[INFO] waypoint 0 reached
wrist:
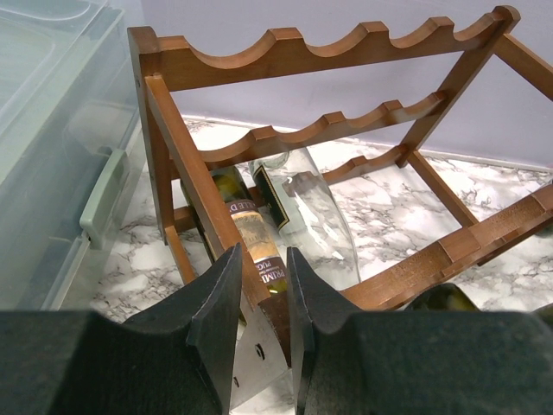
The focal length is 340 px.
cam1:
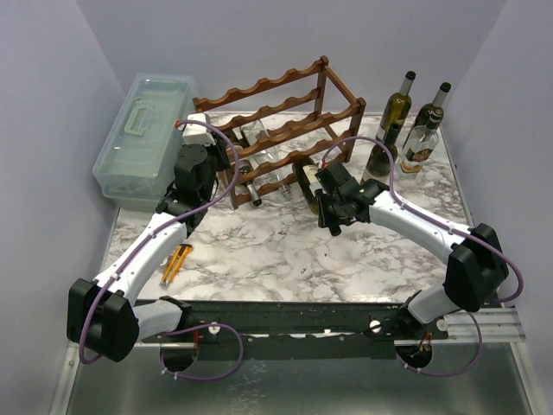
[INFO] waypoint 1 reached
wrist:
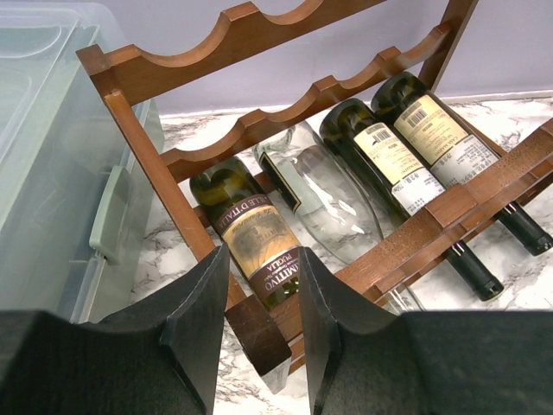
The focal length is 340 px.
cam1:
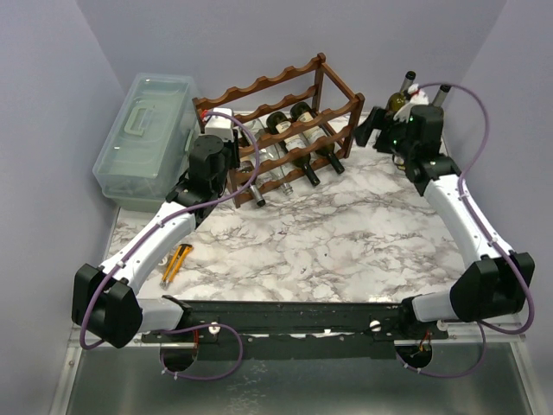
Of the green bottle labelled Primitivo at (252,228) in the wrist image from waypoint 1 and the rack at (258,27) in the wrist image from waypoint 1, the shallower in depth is the rack.
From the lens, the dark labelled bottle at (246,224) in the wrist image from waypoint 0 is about 36.9cm away.
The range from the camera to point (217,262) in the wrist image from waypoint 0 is 12.3cm.
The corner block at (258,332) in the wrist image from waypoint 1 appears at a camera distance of 12.7cm.
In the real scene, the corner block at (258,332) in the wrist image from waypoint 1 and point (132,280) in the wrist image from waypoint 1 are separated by 33.0cm, point to point.
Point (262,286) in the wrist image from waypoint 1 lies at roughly 34.5cm from the camera.
